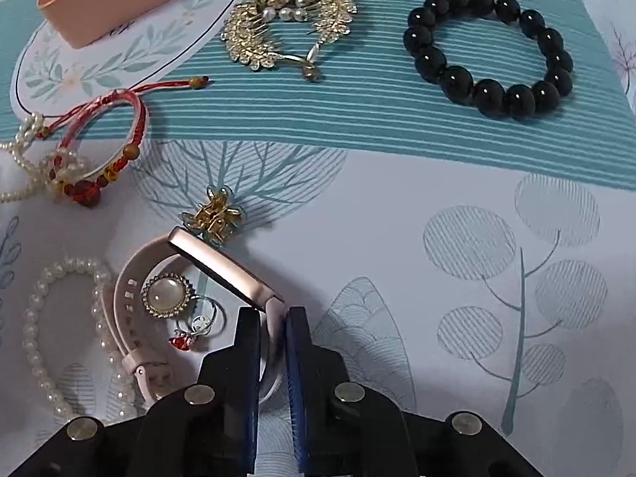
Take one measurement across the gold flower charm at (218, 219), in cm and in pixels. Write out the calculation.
Physical span ≈ 1.6 cm
Edge pixels: (203, 203), (231, 233)
Span in the image = √((231 − 203)² + (233 − 203)²) = 41 px
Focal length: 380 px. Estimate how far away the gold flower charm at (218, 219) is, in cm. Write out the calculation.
Distance = focal length × physical span / span in the image = 380 × 1.6 / 41 = 14.8 cm
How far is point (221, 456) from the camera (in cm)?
6.6
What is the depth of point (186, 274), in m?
0.14
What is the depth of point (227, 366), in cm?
9.0
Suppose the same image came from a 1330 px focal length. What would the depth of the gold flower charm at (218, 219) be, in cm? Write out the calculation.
Distance = focal length × physical span / span in the image = 1330 × 1.6 / 41 = 51.9 cm
